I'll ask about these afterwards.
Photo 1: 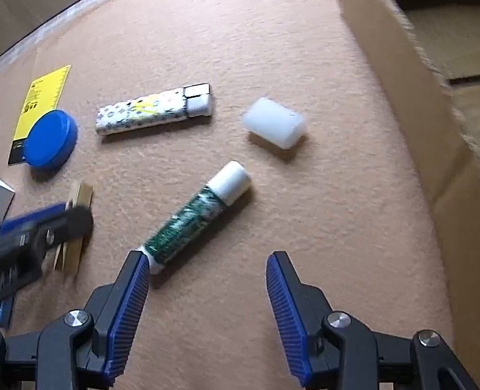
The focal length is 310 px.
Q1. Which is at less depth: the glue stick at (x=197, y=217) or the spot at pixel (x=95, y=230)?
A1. The glue stick at (x=197, y=217).

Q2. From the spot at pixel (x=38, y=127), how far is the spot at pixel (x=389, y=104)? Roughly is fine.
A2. 23 cm.

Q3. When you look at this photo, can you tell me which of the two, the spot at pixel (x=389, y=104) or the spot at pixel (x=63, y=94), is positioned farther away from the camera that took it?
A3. The spot at pixel (x=63, y=94).

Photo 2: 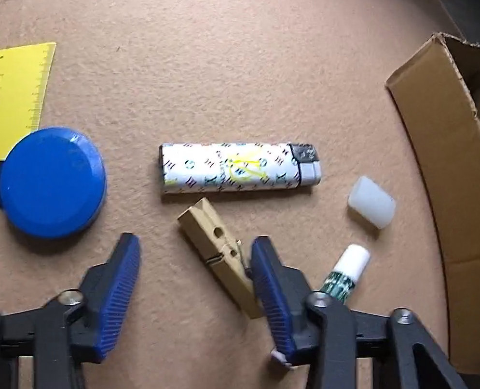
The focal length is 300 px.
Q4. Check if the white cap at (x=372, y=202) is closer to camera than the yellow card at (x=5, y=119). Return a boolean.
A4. False

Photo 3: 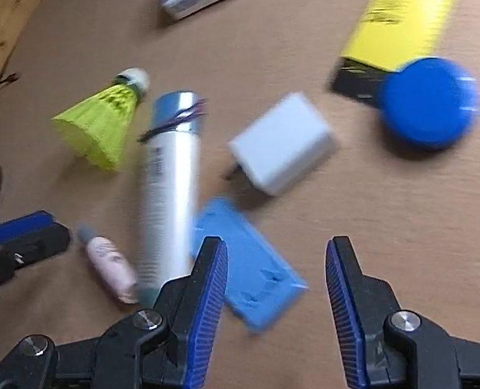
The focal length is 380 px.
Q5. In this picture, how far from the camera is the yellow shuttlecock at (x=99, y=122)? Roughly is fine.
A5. 25 cm.

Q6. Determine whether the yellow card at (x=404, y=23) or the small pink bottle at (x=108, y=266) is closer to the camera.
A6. The yellow card.

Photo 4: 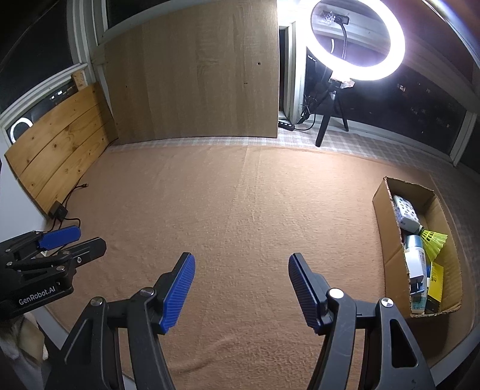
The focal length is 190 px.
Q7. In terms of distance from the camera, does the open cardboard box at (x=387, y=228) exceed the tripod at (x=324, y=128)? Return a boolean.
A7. False

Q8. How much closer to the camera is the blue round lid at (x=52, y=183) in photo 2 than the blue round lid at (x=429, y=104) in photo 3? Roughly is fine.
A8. 7 cm.

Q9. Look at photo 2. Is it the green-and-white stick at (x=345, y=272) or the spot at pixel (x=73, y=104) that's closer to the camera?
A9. The spot at pixel (x=73, y=104).

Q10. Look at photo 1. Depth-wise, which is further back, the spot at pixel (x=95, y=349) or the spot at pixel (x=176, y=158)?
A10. The spot at pixel (x=176, y=158).

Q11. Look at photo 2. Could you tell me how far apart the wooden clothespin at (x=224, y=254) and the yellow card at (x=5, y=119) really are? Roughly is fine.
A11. 12 cm.

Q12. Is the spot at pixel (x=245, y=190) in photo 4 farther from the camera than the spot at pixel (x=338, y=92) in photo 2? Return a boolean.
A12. True

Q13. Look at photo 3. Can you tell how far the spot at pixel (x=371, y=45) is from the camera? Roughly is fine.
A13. 20 cm.

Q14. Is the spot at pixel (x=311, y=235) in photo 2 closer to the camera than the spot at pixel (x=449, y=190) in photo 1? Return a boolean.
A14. False

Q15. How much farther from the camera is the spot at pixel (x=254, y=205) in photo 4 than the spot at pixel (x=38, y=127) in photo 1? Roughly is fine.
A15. 12 cm.

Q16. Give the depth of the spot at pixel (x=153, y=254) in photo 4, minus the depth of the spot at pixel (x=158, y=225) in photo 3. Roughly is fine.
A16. 5 cm.

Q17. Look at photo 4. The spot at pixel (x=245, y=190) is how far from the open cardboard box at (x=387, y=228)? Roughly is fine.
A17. 26 cm.

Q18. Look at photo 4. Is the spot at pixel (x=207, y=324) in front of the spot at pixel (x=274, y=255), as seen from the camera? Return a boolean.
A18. True

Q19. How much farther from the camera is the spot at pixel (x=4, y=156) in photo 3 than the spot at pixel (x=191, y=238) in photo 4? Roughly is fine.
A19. 12 cm.

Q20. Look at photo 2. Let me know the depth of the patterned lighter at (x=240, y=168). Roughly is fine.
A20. 13 cm.

